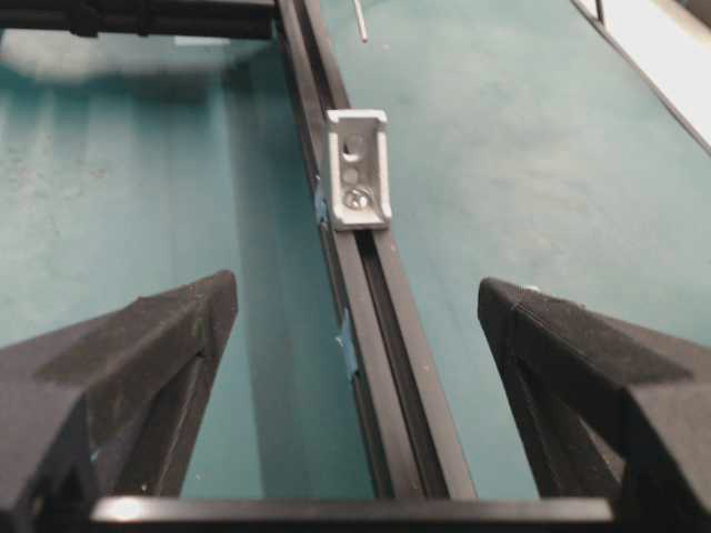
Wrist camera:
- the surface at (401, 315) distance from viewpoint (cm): 20.2
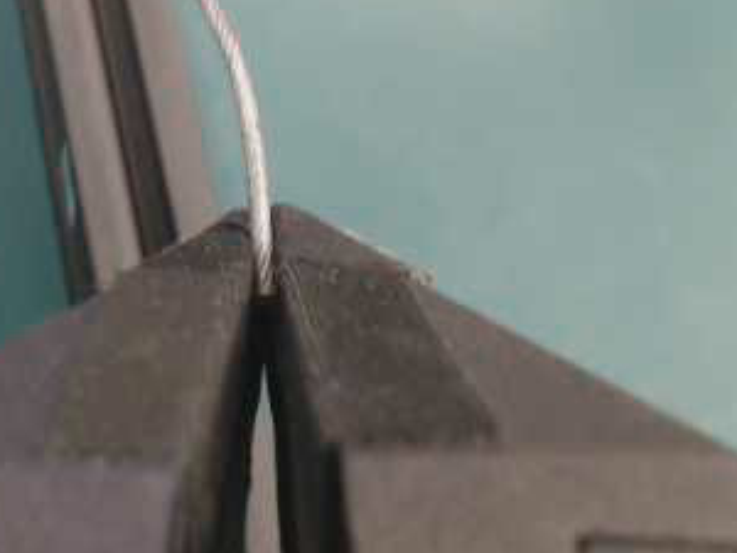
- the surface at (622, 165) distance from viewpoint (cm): 29.3
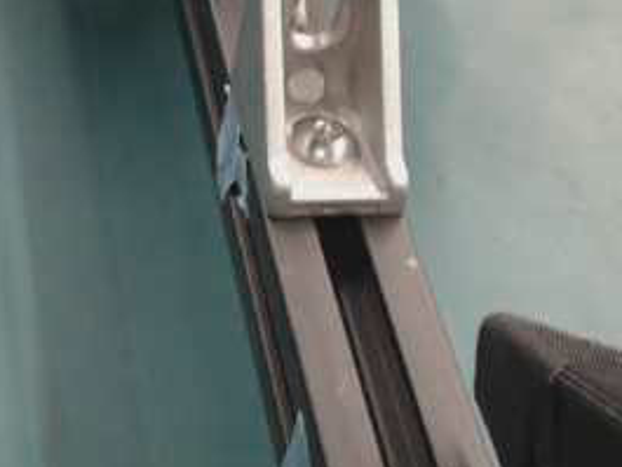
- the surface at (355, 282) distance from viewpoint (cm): 19.4
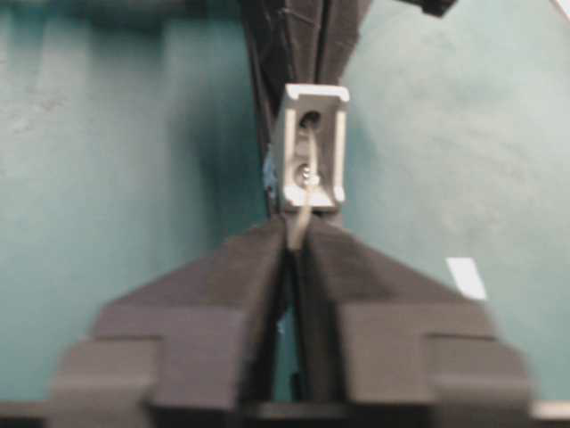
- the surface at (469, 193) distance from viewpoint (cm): 24.6
